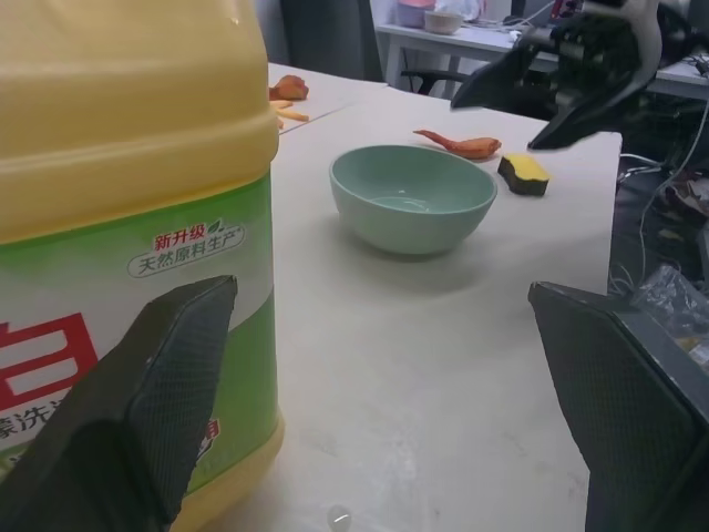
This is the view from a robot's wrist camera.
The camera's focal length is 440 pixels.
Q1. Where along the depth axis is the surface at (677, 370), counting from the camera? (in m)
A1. 0.062m

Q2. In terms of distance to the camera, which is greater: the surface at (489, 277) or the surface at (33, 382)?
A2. the surface at (489, 277)

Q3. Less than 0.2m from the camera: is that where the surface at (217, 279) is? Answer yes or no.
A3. yes

